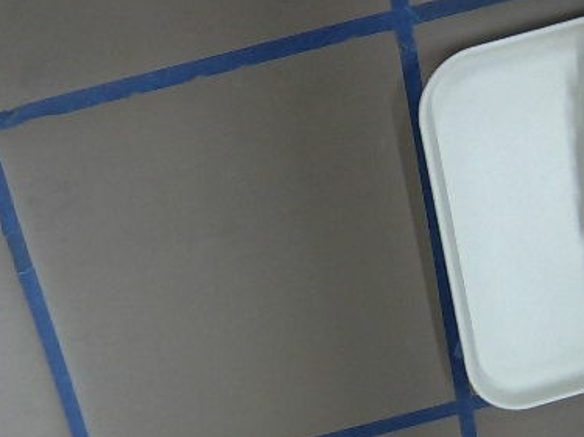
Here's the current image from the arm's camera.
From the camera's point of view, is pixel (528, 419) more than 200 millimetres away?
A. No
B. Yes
B. Yes
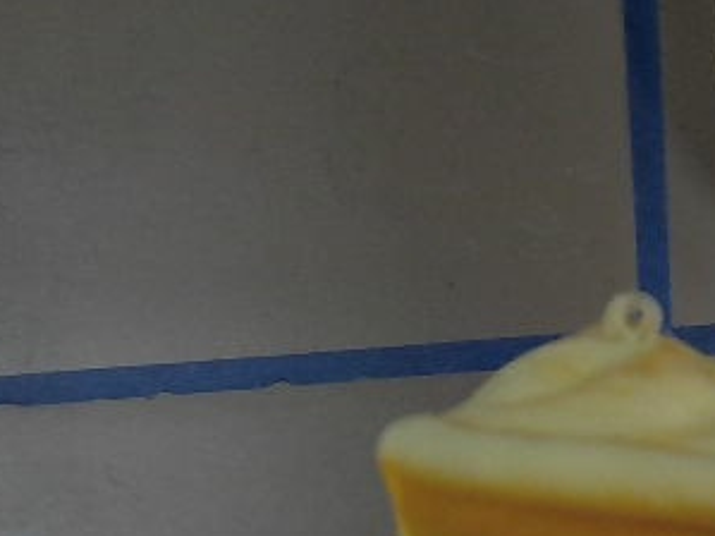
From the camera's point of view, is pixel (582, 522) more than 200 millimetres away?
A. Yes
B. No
B. No
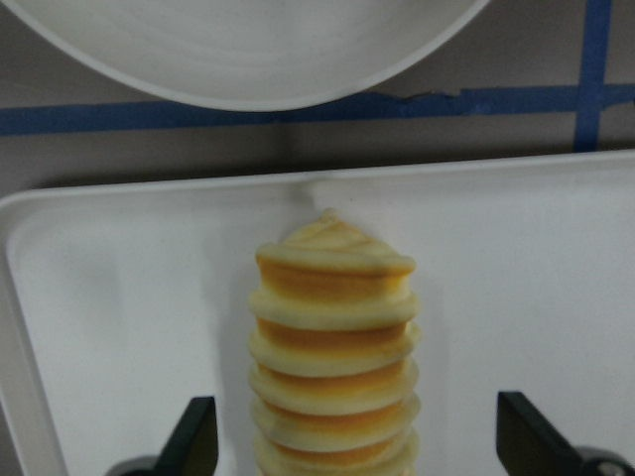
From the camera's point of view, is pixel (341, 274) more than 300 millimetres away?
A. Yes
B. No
B. No
